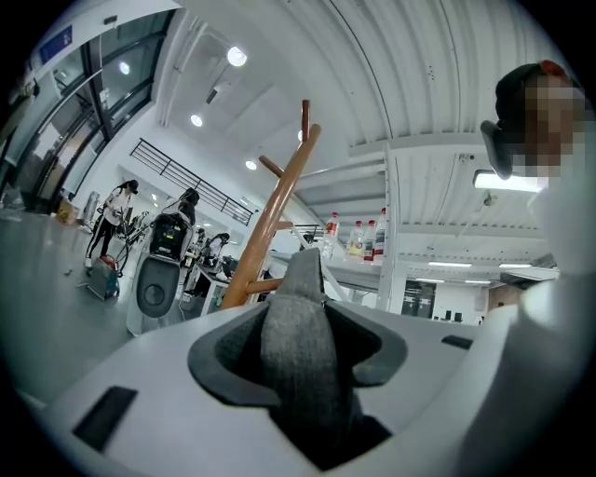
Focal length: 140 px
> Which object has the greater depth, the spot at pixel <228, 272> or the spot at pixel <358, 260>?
the spot at pixel <228, 272>
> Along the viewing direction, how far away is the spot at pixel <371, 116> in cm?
107.2 cm
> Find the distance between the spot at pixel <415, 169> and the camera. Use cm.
140.9 cm
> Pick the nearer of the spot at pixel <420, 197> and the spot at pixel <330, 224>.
the spot at pixel <330, 224>
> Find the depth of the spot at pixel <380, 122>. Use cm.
109.0 cm
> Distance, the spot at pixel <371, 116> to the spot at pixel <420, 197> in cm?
156.3 cm
